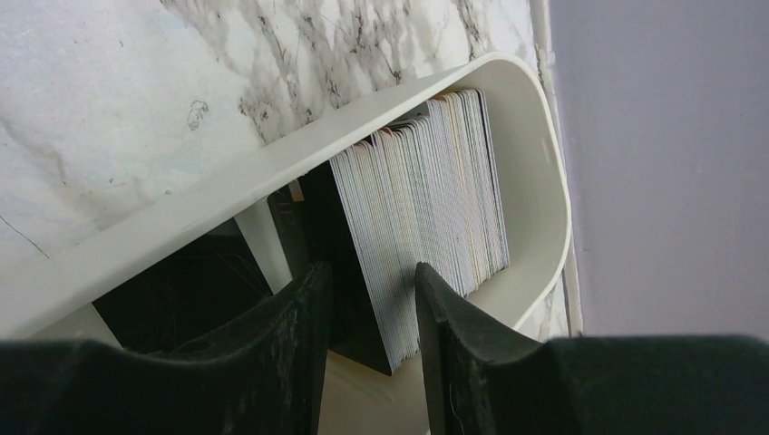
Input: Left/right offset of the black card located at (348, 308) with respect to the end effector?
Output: left by 1.0 cm
